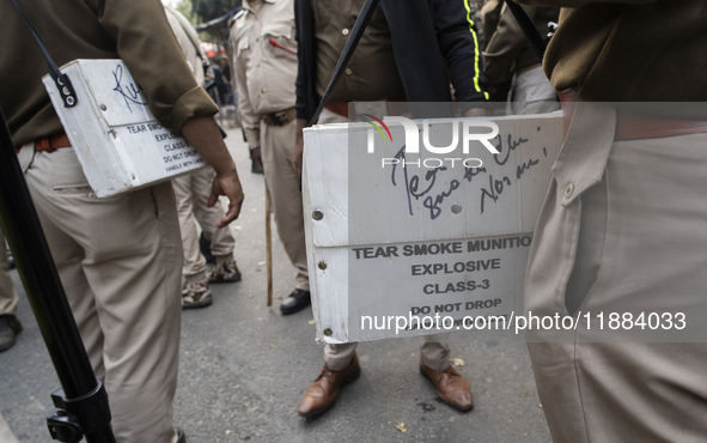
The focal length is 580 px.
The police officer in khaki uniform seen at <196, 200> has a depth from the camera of 2.6 metres.
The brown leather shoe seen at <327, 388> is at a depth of 1.7 metres.
